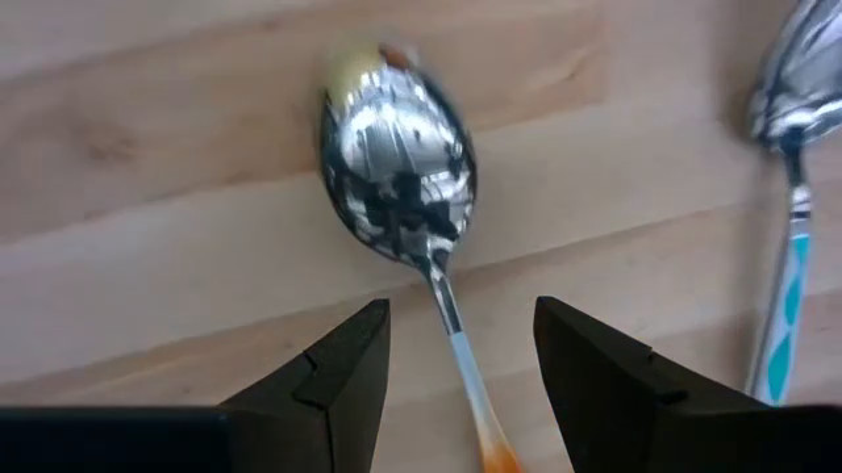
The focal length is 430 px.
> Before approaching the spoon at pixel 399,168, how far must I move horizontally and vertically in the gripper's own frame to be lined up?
17 mm left; 34 mm up.
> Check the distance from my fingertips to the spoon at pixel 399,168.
43 mm.
